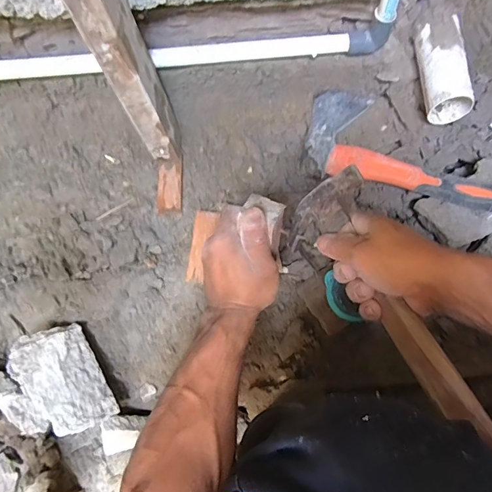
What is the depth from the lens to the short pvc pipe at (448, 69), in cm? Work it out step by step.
Edges: (433, 21), (453, 122)
True size parallel to the image plane ≈ 14.4 cm
Size in the image = sqrt((453 - 433)^2 + (122 - 21)^2) = 103 px
Focal length ≈ 400 px
Distance from the camera = focal length * true size / size in the image = 400 * 14.4 / 103 = 55.9 cm
